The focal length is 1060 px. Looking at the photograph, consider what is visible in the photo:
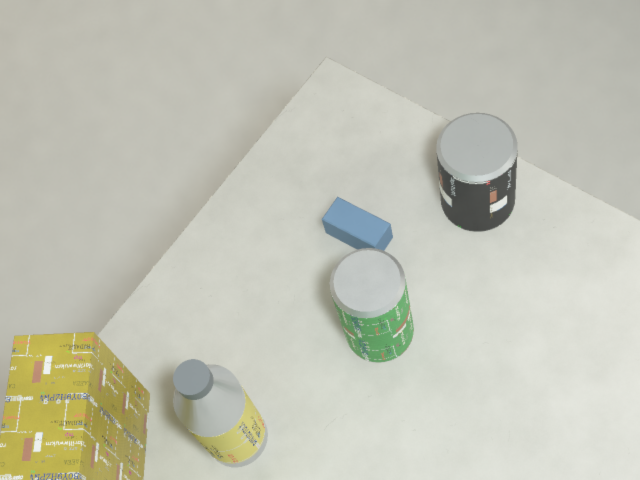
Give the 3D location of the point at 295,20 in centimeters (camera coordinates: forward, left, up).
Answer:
(223.5, 5.2, 46.2)

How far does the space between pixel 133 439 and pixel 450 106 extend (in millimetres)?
1277

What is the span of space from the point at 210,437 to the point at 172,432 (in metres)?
0.125

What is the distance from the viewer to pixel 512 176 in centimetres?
98.7

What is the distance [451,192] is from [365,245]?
0.335 ft

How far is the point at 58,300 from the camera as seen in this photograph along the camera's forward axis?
6.632 feet

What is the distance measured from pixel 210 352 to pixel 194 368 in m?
0.193

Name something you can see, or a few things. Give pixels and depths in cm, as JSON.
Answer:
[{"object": "bottle", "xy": [219, 413], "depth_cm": 87.0}]

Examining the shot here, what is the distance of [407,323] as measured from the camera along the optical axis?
3.170 ft

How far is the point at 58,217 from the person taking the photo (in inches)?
82.81

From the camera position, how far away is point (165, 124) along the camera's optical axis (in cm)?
216.6

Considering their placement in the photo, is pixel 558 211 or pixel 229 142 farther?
pixel 229 142

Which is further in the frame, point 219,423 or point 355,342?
point 355,342

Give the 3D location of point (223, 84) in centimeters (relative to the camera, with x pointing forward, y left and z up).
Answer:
(218.9, 19.9, 32.1)

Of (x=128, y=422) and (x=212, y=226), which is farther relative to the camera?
(x=212, y=226)

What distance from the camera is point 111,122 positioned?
2.187 meters

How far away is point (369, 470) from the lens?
96.6 cm

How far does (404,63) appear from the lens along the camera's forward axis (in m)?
2.148
